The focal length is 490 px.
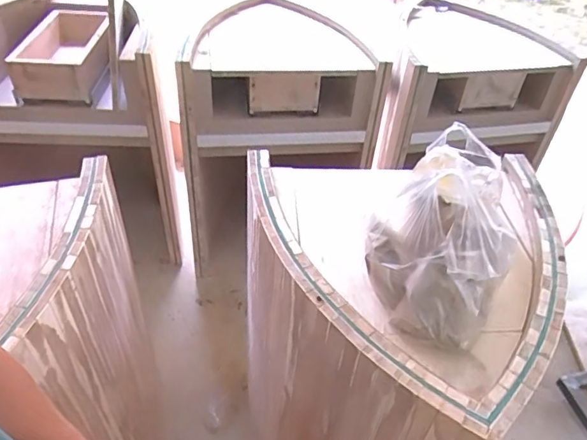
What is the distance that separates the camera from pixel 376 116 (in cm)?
180.5

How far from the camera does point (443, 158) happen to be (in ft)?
2.871

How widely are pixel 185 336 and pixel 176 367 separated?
6.86 inches

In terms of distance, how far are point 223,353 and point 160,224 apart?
57.1 cm

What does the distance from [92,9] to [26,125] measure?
1.836 ft

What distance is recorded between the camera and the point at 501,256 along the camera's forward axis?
69.2cm

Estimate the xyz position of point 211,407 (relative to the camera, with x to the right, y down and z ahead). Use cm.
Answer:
(-26.1, 59.8, 160.2)

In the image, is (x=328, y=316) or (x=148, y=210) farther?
(x=148, y=210)

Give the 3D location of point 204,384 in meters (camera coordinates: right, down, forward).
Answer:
(-0.300, 0.554, 1.696)

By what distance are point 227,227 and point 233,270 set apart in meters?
0.207

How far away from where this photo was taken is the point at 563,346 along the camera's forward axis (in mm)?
1754

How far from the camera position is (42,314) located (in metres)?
0.733

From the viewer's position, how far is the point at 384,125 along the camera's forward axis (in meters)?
1.827

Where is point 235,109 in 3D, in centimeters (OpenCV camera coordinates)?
(-18.9, -36.1, 161.6)

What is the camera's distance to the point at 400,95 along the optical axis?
171.5 centimetres

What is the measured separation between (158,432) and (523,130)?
154.2cm

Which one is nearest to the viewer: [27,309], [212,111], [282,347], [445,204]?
[27,309]

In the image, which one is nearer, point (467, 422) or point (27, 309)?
point (467, 422)

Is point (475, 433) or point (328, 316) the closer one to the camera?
point (475, 433)

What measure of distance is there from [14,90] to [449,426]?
165.0 centimetres

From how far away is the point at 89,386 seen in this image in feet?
3.005

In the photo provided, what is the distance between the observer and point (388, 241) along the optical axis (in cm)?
73.2

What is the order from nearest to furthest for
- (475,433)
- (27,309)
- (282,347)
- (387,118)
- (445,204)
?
(475,433) → (27,309) → (445,204) → (282,347) → (387,118)
